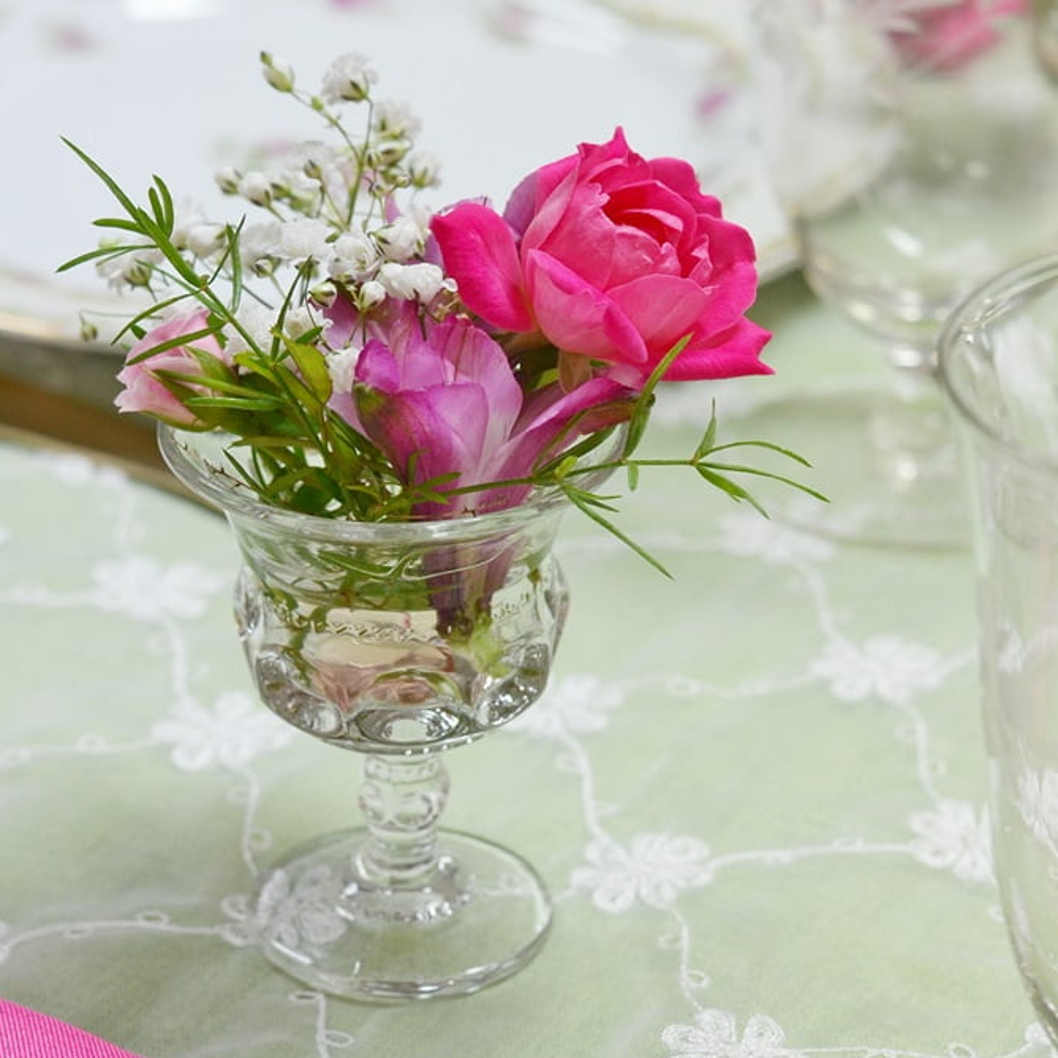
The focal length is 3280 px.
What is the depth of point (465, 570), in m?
0.632
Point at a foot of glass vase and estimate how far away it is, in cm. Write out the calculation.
Location: (400, 922)
Endpoints: (256, 922), (551, 919)
Size in pixels = √((551 - 256)² + (922 - 919)²) = 295 px
Physical size ≈ 6.3 cm
Distance = focal length × physical size / size in pixels = 3280 × 6.3 / 295 = 70.0 cm
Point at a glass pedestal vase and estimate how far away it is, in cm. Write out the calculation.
Location: (397, 709)
Endpoints: (370, 525), (419, 998)
Size in pixels = √((419 - 370)² + (998 - 525)²) = 476 px
Physical size ≈ 9.6 cm
Distance = focal length × physical size / size in pixels = 3280 × 9.6 / 476 = 66.2 cm
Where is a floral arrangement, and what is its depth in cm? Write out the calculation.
Location: (432, 317)
Endpoints: (65, 264), (764, 340)
Size in pixels = √((764 - 65)² + (340 - 264)²) = 703 px
Physical size ≈ 13.0 cm
Distance = focal length × physical size / size in pixels = 3280 × 13.0 / 703 = 60.7 cm
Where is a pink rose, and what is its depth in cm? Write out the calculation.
Location: (611, 264)
Endpoints: (435, 219), (764, 329)
Size in pixels = √((764 - 435)² + (329 - 219)²) = 347 px
Physical size ≈ 6.3 cm
Distance = focal length × physical size / size in pixels = 3280 × 6.3 / 347 = 59.6 cm
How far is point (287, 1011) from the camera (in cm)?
68.5
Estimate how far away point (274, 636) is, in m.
0.660
